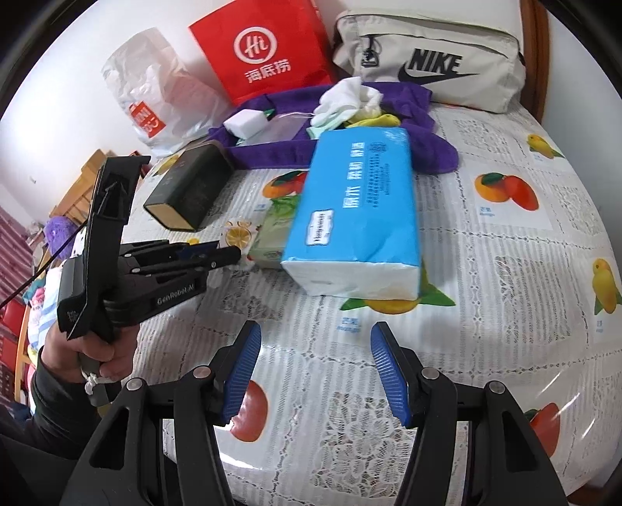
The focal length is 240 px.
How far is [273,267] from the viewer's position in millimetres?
214

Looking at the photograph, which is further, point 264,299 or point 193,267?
point 264,299

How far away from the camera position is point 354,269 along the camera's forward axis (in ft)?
0.47

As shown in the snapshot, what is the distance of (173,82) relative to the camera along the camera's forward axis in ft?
1.04

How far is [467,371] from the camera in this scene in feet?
0.43

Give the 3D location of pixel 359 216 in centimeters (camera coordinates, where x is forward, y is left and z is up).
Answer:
(14.8, -2.7, 3.0)

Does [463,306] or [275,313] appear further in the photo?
[275,313]

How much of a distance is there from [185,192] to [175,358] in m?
0.19

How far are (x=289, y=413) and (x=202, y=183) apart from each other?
279 millimetres

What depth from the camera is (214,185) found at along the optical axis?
296mm

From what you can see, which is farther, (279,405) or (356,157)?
(356,157)

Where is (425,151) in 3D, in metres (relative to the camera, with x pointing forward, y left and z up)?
(0.215, -0.116, 0.120)

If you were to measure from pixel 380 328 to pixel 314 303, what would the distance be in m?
0.09

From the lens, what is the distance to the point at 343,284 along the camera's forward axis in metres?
0.17

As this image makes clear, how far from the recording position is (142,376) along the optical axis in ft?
0.64

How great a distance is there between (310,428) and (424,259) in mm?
158

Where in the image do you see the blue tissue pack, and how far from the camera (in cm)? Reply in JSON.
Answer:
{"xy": [358, 206], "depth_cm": 15.1}

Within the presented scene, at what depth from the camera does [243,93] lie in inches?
15.93
